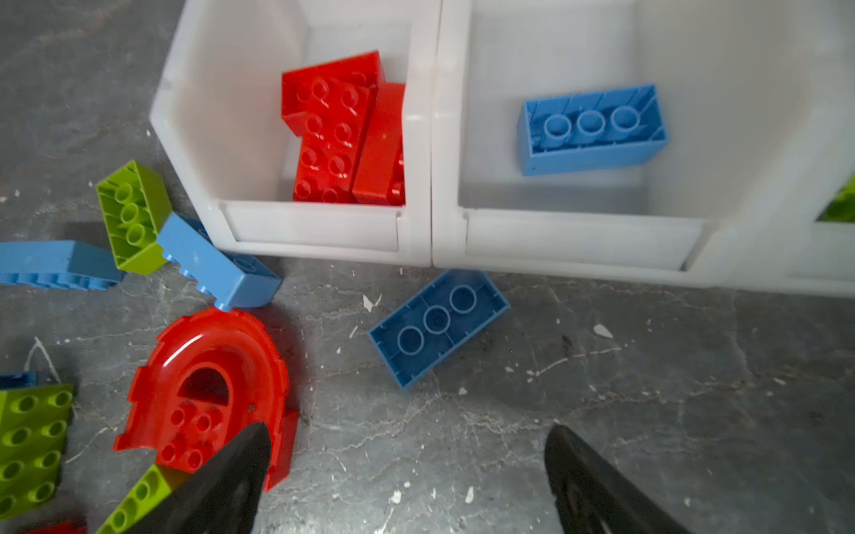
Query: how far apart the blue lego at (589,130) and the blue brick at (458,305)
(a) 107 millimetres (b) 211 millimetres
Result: a
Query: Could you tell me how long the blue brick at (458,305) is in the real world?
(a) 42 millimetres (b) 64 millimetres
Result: b
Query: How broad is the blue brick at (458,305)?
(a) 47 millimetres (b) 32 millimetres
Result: b
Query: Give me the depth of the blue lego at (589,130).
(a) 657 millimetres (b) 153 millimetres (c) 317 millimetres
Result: b
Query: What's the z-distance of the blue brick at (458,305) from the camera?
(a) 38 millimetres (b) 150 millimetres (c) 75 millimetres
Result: b
